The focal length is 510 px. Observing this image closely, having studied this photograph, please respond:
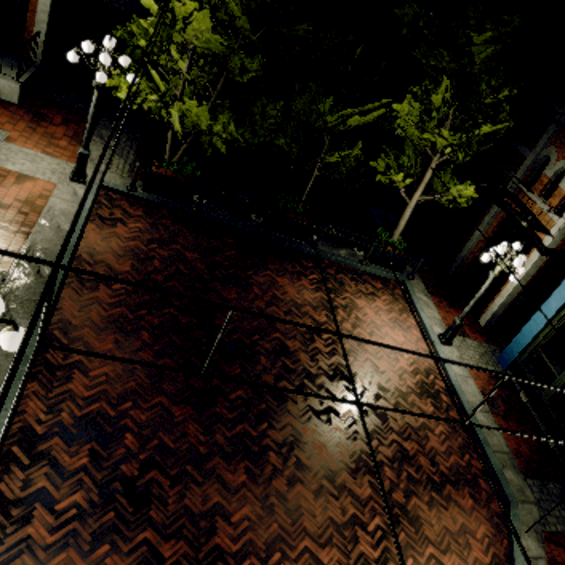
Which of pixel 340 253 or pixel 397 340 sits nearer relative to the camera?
pixel 397 340

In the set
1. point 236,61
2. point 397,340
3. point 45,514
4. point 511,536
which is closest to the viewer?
point 45,514

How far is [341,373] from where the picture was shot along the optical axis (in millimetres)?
12007

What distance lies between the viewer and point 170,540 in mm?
7547

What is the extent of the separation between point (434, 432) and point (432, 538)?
9.15 ft

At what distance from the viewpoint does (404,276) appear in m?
17.2

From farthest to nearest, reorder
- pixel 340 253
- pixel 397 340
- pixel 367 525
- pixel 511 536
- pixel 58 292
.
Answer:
pixel 340 253 > pixel 397 340 > pixel 511 536 > pixel 367 525 > pixel 58 292

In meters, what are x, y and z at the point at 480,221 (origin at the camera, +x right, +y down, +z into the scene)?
(7.43, -2.26, 18.41)

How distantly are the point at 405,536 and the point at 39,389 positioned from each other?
22.2ft

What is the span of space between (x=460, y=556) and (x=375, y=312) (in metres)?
7.07

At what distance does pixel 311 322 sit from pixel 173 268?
3644 mm

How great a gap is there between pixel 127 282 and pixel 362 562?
24.9 feet

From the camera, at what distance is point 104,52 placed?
39.6 ft

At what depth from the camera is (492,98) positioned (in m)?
13.6

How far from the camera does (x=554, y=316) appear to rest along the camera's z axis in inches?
539

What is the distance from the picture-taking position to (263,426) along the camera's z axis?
9839mm

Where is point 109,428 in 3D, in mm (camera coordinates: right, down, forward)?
(-2749, 2368, 8630)

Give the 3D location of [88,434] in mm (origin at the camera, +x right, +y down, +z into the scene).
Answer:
(-2991, 2397, 8405)

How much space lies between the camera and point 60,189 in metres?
13.2

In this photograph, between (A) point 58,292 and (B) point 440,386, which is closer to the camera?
(A) point 58,292

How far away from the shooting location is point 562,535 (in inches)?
409

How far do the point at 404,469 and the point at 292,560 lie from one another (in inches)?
134

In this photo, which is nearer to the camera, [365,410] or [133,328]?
[133,328]
